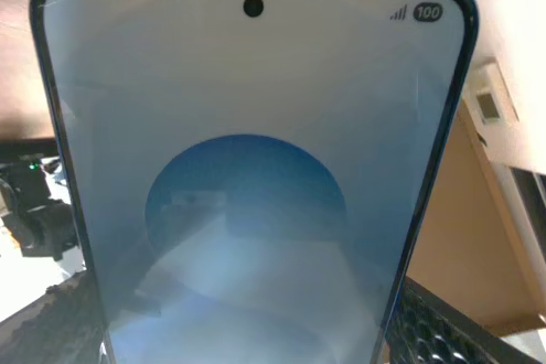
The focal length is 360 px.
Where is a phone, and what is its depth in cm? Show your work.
Pixel: (253, 87)
Edges: (64, 166), (437, 166)
Apparent size = 437 - 64 = 373 px
Real size ≈ 7.6 cm
Depth = focal length * real size / apparent size = 360 * 7.6 / 373 = 7.3 cm
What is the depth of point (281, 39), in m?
0.06
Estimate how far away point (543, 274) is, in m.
0.84
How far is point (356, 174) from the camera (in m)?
0.07
